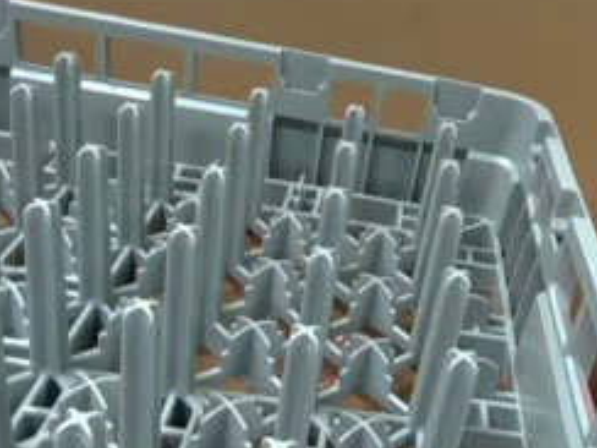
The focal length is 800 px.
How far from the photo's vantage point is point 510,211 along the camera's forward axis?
466mm

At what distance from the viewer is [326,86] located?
490 mm

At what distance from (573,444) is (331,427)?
9.8cm

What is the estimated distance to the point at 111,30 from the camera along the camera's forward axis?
0.490 metres

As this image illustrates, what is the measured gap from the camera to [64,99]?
488 millimetres

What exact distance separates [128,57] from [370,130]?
167mm

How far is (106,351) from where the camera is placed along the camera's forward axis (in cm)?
35.8

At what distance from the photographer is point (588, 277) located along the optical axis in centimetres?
30.1

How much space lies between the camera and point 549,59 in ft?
1.890

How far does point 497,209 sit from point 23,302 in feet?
0.893

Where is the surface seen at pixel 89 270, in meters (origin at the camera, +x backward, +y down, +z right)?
(-0.381, 0.021, -0.092)

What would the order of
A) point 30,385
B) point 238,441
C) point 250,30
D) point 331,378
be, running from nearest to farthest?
point 238,441 → point 30,385 → point 331,378 → point 250,30

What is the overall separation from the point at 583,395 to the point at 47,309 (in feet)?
0.693

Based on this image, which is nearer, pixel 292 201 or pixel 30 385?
pixel 30 385

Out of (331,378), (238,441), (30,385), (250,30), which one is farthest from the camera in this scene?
(250,30)

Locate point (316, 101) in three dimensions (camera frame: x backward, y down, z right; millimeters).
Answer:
(-494, -75, 13)

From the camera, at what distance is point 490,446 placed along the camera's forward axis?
1.096 ft

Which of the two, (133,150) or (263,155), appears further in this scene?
(263,155)

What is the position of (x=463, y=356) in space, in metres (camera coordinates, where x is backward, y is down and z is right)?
(-0.252, 0.043, 0.054)

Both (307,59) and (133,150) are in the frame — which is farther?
(307,59)

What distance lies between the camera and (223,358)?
1.157ft

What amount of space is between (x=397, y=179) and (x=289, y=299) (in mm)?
142

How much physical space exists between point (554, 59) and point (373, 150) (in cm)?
17.8
